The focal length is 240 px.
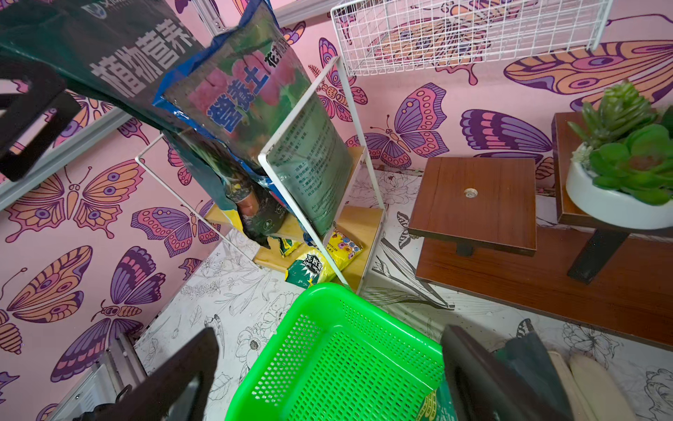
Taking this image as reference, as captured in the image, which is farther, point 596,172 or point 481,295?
point 481,295

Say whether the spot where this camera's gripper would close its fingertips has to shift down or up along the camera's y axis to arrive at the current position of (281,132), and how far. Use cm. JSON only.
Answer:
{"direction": "up", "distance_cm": 12.3}

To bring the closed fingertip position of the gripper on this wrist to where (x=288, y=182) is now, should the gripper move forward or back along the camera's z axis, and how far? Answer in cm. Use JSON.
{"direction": "forward", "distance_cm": 17.8}

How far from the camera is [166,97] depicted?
0.20 m

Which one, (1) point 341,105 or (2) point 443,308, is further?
(1) point 341,105

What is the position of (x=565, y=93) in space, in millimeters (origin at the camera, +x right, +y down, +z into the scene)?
(386, -172, 388)

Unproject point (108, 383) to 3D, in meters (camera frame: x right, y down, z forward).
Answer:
(-0.530, 0.395, 0.564)

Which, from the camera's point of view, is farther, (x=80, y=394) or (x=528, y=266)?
(x=80, y=394)

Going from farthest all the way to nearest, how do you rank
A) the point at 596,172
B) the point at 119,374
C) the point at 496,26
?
the point at 119,374 → the point at 496,26 → the point at 596,172

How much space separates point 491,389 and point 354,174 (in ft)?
1.13

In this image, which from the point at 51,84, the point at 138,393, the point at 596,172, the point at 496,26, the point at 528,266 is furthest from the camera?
the point at 528,266

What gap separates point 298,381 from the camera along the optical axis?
424mm

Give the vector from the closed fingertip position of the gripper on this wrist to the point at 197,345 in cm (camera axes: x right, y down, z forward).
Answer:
(-4.7, -0.5, -1.3)

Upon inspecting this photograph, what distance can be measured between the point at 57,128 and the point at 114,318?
0.66 meters

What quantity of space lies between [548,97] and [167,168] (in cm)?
86.7

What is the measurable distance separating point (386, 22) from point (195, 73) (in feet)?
1.30

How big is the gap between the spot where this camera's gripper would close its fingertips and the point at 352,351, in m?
0.39

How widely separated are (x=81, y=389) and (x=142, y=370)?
0.595 ft

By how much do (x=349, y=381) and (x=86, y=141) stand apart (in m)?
0.70

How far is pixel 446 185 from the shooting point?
1.225 feet

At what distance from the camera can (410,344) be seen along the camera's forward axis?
0.33 m

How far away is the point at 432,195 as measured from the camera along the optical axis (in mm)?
371

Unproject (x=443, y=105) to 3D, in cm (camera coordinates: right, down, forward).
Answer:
(24.0, -20.0, 50.2)

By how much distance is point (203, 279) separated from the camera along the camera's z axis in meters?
0.67

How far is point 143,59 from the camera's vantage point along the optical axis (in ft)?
0.78

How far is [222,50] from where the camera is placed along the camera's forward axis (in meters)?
0.24

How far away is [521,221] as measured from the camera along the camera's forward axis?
301 mm
